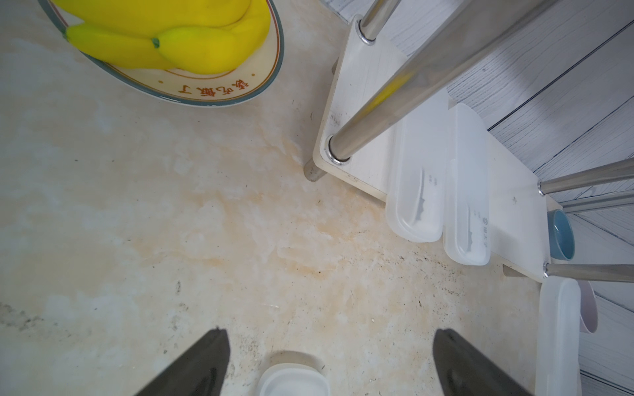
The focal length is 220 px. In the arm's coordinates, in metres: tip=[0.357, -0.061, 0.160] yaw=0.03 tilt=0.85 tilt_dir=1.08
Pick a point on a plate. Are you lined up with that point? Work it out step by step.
Plate: at (177, 85)
Going straight down, the gripper lands at: (251, 297)
Error right in the picture: about -0.085 m
Error up in the picture: about 0.180 m
Picture right, in the arm's axes = (cos(yaw), sin(yaw)) = (cos(0.03), sin(0.03)) = (1.000, 0.030)
Picture up, in the arm's axes = (-sin(yaw), cos(yaw)) = (-0.030, 1.000)
Move = error right * picture right + error up * picture up = -0.085 * (1.000, 0.030) + 0.180 * (-0.030, 1.000) = (-0.090, 0.177) m
Target = tip + move = (0.357, -0.061) + (-0.090, 0.177) = (0.267, 0.116) m
Distance to move = sqrt((-0.090)^2 + 0.177^2) = 0.199 m
Lined up (within 0.02 m)? 0.199 >= 0.02, so no
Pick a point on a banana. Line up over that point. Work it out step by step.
Banana: at (203, 50)
Going straight down, the gripper lands at: (251, 297)
Error right in the picture: about -0.065 m
Error up in the picture: about 0.188 m
Picture right, in the arm's axes = (cos(yaw), sin(yaw)) = (cos(0.03), sin(0.03)) = (1.000, 0.030)
Picture up, in the arm's axes = (-sin(yaw), cos(yaw)) = (-0.030, 1.000)
Move = error right * picture right + error up * picture up = -0.065 * (1.000, 0.030) + 0.188 * (-0.030, 1.000) = (-0.071, 0.186) m
Target = tip + move = (0.357, -0.061) + (-0.071, 0.186) = (0.286, 0.125) m
Distance to move = sqrt((-0.071)^2 + 0.186^2) = 0.199 m
Already lined up (within 0.02 m)? 0.199 >= 0.02, so no
